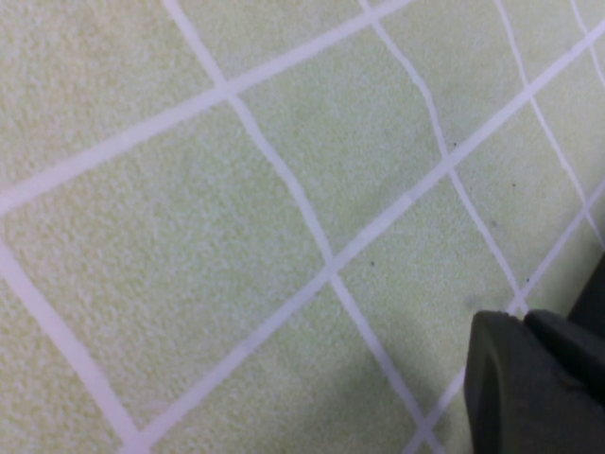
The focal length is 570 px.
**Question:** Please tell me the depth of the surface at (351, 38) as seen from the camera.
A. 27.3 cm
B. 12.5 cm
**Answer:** B

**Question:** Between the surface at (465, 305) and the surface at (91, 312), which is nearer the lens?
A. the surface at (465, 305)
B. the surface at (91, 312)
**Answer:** B

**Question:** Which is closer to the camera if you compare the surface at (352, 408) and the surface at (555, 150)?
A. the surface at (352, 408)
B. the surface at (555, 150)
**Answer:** A

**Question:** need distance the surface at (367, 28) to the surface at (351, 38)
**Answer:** 0.6 cm

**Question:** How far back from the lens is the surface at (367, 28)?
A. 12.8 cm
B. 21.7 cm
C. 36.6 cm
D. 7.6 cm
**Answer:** A

